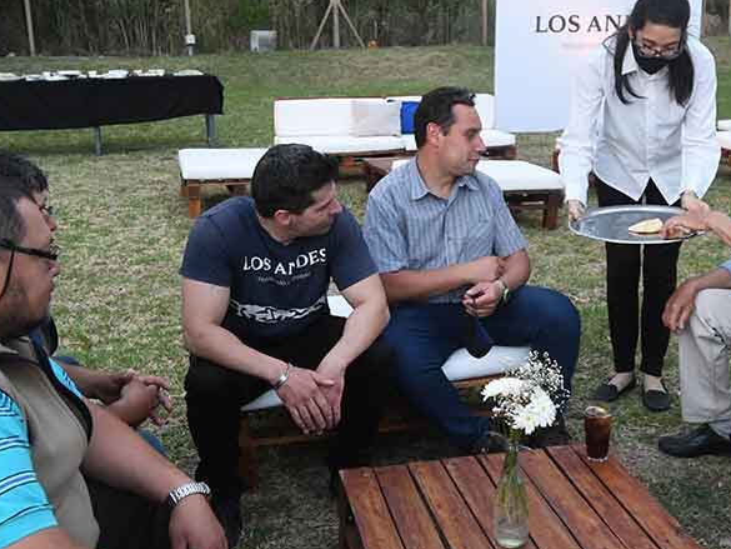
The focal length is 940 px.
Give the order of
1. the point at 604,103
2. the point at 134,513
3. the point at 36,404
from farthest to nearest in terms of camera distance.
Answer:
1. the point at 604,103
2. the point at 134,513
3. the point at 36,404

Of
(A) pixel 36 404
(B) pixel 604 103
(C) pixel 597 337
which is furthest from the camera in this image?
(C) pixel 597 337

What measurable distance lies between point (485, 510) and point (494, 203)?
140cm

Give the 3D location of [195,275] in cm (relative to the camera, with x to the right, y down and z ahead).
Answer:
(-52, 0, 288)

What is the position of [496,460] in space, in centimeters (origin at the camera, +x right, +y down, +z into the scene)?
(37, 52, 263)

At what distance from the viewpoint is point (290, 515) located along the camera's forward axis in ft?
9.94

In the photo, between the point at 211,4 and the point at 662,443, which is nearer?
the point at 662,443

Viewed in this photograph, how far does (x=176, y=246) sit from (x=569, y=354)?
350cm

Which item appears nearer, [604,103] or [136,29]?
[604,103]

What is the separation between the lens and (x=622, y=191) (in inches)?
150

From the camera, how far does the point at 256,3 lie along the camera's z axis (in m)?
18.4

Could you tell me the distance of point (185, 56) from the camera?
17.8 m

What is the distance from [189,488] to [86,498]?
0.32 metres

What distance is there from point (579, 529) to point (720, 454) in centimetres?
131

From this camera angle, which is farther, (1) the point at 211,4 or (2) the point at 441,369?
(1) the point at 211,4

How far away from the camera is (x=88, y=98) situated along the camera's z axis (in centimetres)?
961

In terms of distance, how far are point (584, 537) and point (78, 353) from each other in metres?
2.84

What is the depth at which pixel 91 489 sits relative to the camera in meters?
2.07

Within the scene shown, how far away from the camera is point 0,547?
51.7 inches

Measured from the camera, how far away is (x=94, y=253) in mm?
6060

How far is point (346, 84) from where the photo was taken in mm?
15905

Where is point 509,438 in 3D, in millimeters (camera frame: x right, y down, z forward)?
(340, 387, 2215)

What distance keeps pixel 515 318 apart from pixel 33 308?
2058mm
